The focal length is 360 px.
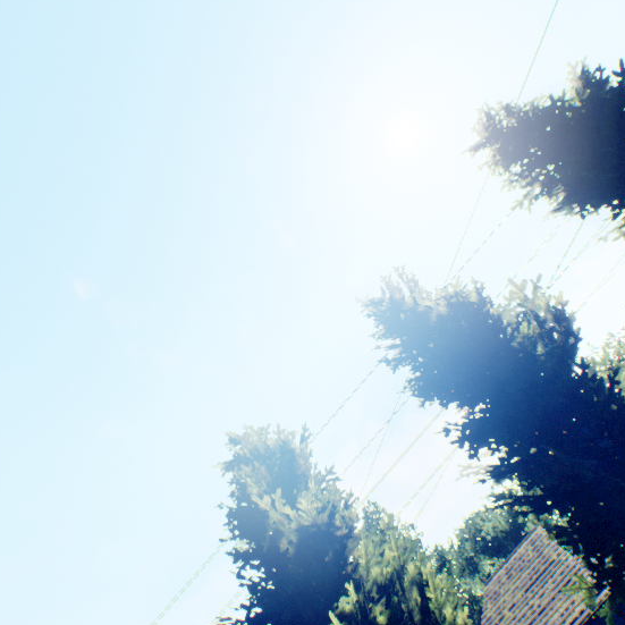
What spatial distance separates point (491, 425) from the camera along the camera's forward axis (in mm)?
6243

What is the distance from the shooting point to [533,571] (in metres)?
22.8

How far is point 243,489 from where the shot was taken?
8350 mm

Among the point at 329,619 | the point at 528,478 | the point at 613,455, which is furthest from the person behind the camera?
the point at 528,478

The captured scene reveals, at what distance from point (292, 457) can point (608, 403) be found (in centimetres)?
628

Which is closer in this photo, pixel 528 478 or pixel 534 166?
pixel 528 478

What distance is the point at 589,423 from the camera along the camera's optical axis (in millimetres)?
6124

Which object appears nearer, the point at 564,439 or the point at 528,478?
the point at 564,439

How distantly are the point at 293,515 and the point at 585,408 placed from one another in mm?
5445

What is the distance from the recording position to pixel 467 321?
24.2 ft

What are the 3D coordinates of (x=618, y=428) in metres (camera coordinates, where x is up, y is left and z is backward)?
(-1.74, -4.59, -5.43)

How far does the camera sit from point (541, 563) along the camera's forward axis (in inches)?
897

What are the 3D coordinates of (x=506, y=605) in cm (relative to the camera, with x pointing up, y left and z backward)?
(-1859, -1230, -2268)

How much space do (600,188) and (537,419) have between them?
18.1ft

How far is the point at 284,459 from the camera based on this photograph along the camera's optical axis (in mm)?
8574

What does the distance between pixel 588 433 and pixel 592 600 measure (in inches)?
97.1

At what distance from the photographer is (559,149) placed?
8.63 metres

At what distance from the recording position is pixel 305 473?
8934 mm

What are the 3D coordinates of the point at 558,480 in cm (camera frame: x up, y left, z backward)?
(-262, -383, -561)

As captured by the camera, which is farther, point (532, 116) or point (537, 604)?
point (537, 604)

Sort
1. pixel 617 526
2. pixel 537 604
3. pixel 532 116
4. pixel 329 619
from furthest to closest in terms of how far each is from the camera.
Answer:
pixel 537 604 → pixel 532 116 → pixel 329 619 → pixel 617 526

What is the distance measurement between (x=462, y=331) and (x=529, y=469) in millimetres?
2937

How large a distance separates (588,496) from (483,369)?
2.46 metres
